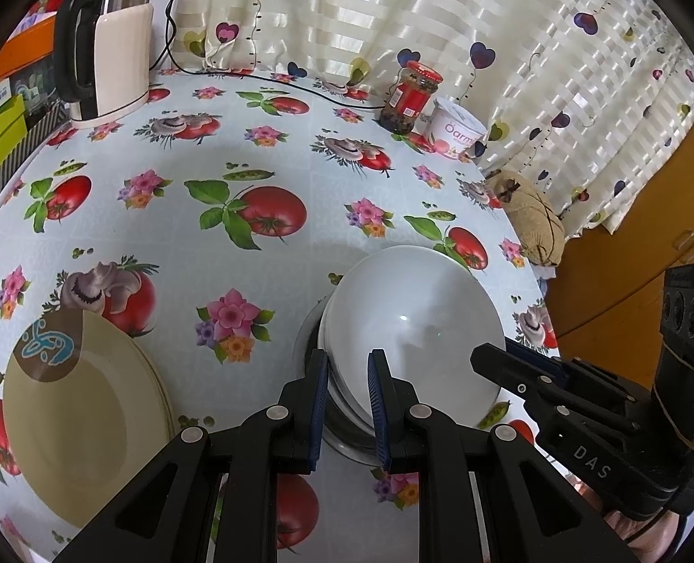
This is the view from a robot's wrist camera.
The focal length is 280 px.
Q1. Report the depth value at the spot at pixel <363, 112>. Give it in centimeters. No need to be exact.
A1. Around 45 centimeters.

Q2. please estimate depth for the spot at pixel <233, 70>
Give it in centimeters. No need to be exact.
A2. Roughly 40 centimeters.

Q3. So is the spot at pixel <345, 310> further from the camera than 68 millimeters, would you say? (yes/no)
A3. Yes.

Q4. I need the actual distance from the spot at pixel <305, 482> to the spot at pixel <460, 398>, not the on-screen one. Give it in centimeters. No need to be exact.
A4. Roughly 12 centimeters in a straight line.

